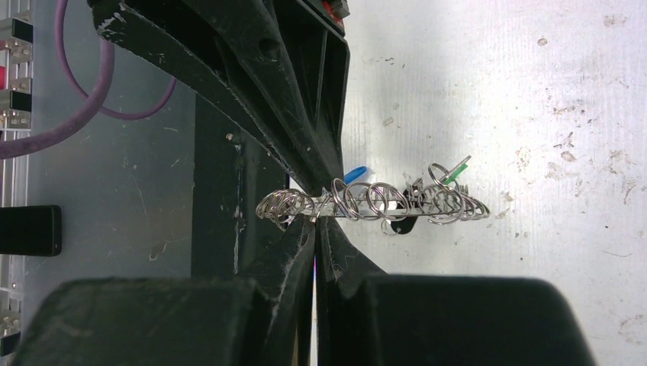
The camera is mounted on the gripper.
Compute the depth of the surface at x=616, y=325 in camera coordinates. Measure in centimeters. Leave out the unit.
25.6
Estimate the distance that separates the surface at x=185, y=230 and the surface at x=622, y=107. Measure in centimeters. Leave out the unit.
46.2
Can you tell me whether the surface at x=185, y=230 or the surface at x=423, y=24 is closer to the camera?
surface at x=423, y=24
